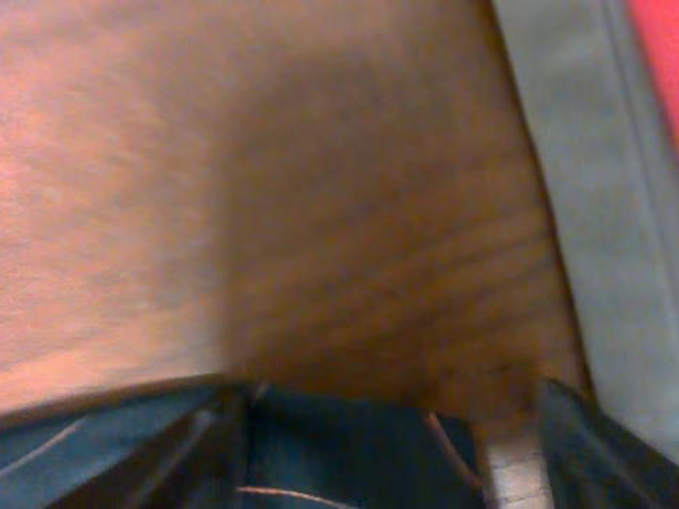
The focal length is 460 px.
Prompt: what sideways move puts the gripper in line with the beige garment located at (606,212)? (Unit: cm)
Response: right 4.5

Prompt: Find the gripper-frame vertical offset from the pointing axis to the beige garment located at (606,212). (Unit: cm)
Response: up 3.9

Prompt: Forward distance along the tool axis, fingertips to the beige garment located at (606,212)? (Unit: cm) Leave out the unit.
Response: 1.8

